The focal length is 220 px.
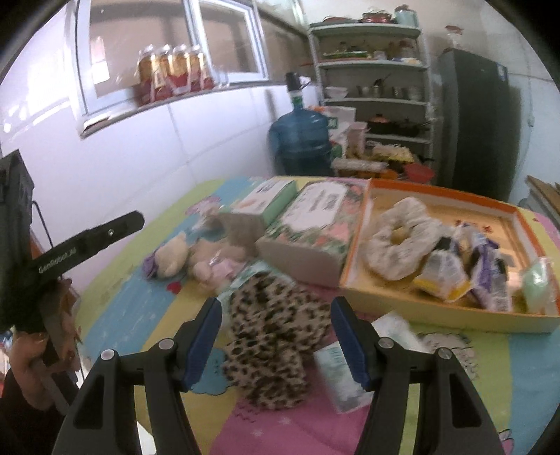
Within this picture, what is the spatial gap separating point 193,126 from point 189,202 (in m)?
0.258

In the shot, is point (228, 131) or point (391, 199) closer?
point (391, 199)

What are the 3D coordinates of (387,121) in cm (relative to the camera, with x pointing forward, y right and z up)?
(148.2, 97.0, 107.8)

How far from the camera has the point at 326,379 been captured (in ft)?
0.406

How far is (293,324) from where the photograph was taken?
152 mm

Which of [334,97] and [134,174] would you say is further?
[334,97]

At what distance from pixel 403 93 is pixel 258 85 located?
1522 millimetres

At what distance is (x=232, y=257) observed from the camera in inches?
9.48

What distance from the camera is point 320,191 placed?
0.823 ft

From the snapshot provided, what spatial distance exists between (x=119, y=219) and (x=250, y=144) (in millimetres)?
765

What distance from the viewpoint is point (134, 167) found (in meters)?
0.395

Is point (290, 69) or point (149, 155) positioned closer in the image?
point (149, 155)

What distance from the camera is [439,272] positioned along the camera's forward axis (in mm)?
158

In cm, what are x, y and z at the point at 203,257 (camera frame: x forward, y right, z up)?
(24.7, -8.9, -1.5)

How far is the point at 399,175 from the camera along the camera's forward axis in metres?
1.009

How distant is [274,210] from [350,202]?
0.086 metres

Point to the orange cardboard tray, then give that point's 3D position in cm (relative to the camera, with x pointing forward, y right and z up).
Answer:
(455,197), at (25.1, 28.5, 7.5)

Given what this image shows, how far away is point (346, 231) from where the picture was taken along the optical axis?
7.76 inches
